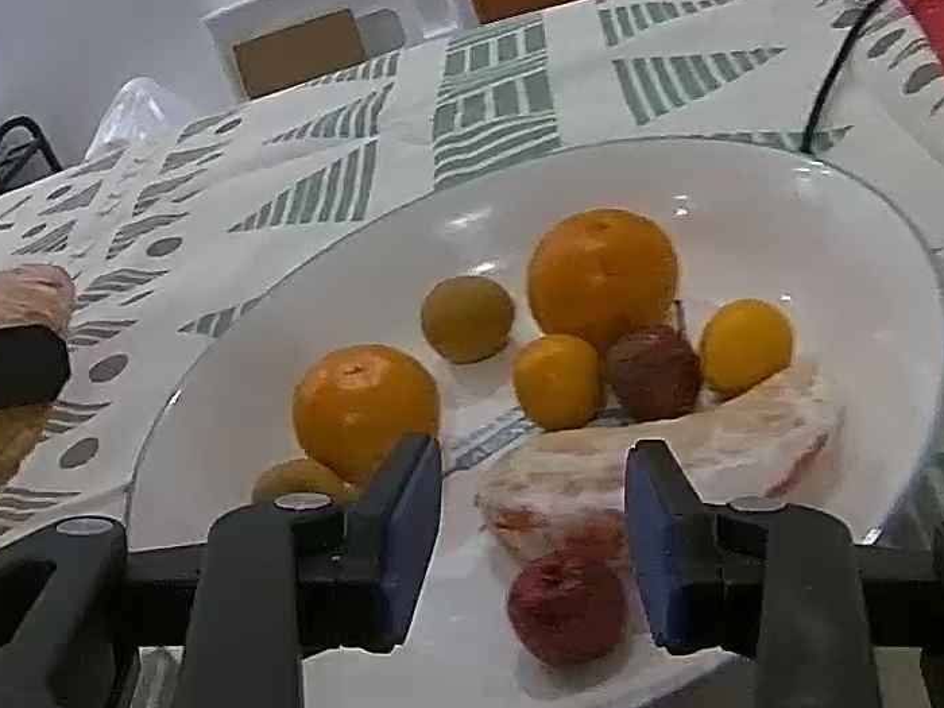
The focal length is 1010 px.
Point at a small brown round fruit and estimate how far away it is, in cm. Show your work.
Pixel: (652, 371)
Edges: (615, 394), (694, 355)
Size in the image = √((694 - 615)² + (394 - 355)²) = 88 px
True size ≈ 2.2 cm
Depth = focal length · true size / size in the image = 1010 · 2.2 / 88 = 25.2 cm
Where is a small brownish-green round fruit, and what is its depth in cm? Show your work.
Pixel: (465, 316)
Edges: (420, 320), (513, 320)
Size in the image = 513 - 420 = 93 px
True size ≈ 2.8 cm
Depth = focal length · true size / size in the image = 1010 · 2.8 / 93 = 30.4 cm
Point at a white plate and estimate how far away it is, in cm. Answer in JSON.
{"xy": [772, 224], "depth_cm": 27.1}
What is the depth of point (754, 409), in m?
0.22
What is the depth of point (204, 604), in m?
0.07
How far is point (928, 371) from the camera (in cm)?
19.3
